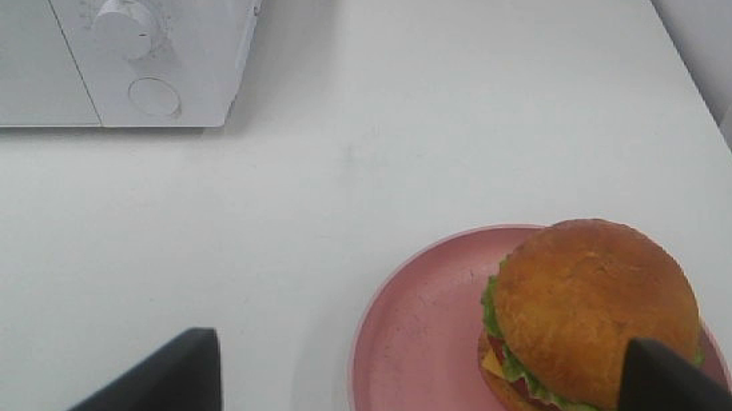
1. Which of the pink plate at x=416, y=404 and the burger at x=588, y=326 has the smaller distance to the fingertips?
burger
